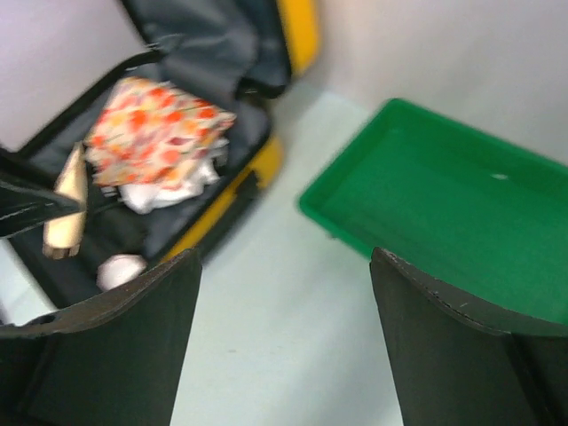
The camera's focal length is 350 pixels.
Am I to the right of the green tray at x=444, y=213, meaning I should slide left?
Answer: No.
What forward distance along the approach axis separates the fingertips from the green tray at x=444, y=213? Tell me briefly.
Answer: Approx. 9 inches.
